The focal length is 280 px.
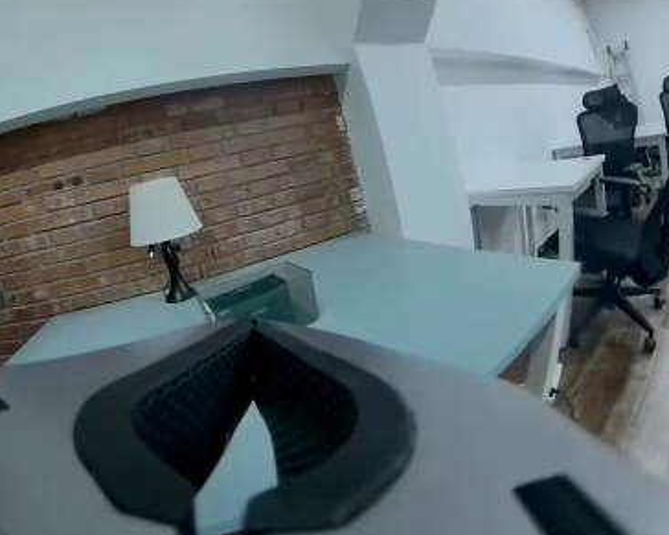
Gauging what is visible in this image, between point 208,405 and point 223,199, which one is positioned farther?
point 223,199

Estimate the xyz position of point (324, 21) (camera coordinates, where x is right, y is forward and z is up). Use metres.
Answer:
(0.015, 0.799, 0.919)

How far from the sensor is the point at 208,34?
2.002 feet

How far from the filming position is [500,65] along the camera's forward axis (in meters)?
1.561

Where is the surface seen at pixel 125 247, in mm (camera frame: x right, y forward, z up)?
(-677, 756, 32)

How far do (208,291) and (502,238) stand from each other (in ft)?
6.242

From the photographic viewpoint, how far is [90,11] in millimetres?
393

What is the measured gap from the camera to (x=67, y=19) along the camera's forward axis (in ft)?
1.179

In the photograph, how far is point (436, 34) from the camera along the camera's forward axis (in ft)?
3.515

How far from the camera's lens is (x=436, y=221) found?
114.5 centimetres

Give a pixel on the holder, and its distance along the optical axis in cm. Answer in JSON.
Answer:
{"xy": [263, 293], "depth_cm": 50.3}

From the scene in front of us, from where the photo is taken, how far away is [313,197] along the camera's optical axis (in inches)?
41.59

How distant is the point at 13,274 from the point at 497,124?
263.7cm

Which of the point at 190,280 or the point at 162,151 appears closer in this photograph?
the point at 162,151

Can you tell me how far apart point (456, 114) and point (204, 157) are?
140.3 centimetres

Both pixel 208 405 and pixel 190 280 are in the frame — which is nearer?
pixel 208 405

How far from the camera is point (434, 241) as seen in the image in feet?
3.803

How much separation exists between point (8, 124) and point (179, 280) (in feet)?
2.461
